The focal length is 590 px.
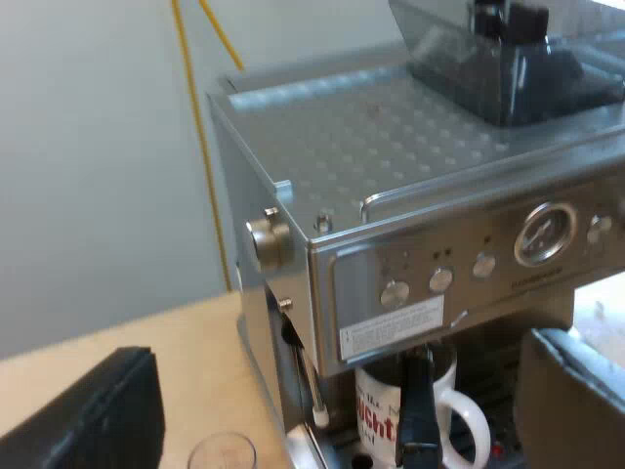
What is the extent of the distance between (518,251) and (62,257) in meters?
0.89

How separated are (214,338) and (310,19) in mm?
613

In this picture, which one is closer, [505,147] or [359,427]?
[505,147]

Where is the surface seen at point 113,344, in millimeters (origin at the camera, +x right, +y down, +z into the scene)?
(-248, 114, 716)

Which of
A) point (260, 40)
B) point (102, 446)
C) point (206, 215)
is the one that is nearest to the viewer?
point (102, 446)

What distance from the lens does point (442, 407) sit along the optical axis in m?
0.46

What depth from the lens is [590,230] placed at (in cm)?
37.7

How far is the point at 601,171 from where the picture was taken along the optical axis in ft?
1.16

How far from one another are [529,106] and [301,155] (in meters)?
0.15

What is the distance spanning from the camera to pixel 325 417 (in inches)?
19.70

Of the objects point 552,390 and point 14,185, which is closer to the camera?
point 552,390

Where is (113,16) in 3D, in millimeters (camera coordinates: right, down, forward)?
(-311, -351, 899)

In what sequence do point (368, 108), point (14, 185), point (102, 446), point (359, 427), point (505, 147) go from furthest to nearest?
point (14, 185), point (359, 427), point (368, 108), point (505, 147), point (102, 446)

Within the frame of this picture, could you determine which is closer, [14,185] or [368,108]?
[368,108]

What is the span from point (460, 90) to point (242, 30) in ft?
2.21

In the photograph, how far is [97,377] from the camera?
99mm

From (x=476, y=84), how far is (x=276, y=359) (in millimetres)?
264

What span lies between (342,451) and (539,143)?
301mm

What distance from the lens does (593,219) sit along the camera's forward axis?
374 millimetres

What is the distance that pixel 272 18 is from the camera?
39.83 inches

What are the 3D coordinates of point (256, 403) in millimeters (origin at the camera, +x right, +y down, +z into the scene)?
(-68, 163, 630)

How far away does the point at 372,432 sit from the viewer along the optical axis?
0.49m

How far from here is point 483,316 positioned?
381mm
